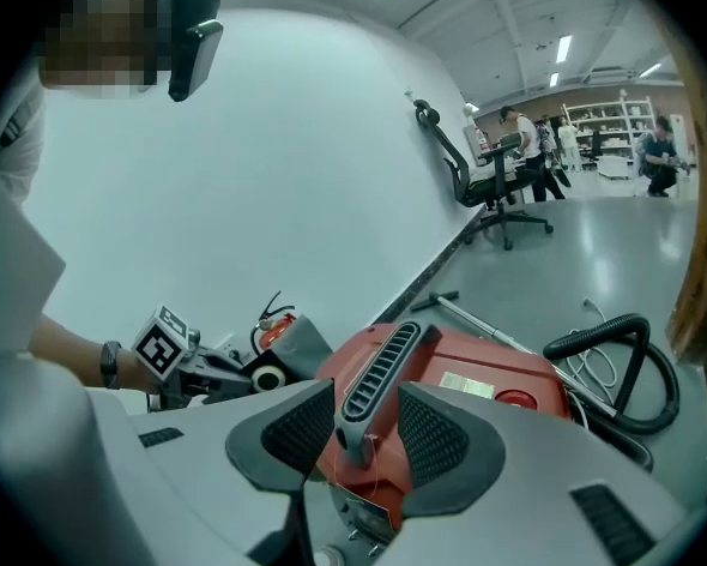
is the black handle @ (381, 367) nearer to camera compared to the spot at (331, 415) no
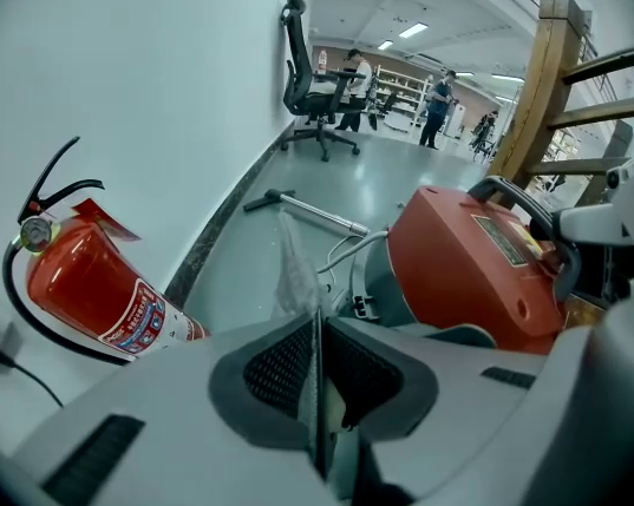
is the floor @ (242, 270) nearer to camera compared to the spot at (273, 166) yes
